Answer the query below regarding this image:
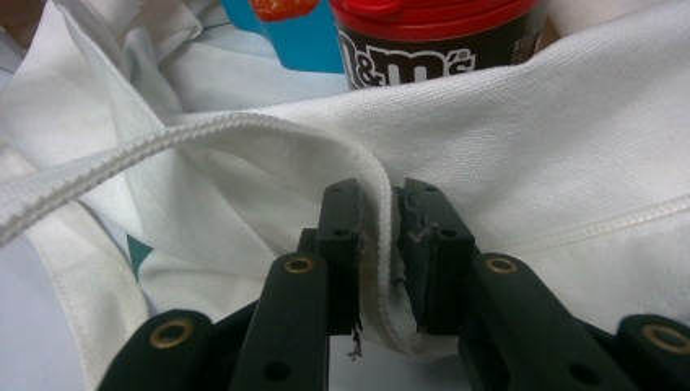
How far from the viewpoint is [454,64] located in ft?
0.31

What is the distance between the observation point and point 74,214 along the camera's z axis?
0.15 m

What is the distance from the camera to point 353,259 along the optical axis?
7.4 cm

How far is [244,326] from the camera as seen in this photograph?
0.07m

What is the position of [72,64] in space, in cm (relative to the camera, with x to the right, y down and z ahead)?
(-12.3, -5.9, 15.9)

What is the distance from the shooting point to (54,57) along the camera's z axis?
16.0cm

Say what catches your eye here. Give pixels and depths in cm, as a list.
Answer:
- cloth tote bag (572,137): 10.9 cm

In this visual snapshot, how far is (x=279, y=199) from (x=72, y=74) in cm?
12.4

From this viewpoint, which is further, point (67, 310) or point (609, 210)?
point (67, 310)

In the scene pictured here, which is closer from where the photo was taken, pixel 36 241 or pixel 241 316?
pixel 241 316

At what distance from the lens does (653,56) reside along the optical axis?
0.10 meters

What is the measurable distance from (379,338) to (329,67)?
0.454 feet

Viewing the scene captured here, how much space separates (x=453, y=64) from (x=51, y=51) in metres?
0.18

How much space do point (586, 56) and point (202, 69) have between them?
194 mm

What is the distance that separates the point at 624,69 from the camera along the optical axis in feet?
0.32

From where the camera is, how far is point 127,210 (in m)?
0.12

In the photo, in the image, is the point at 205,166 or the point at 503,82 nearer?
the point at 503,82

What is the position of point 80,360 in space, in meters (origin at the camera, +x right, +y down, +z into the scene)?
(-0.091, 0.057, 0.121)
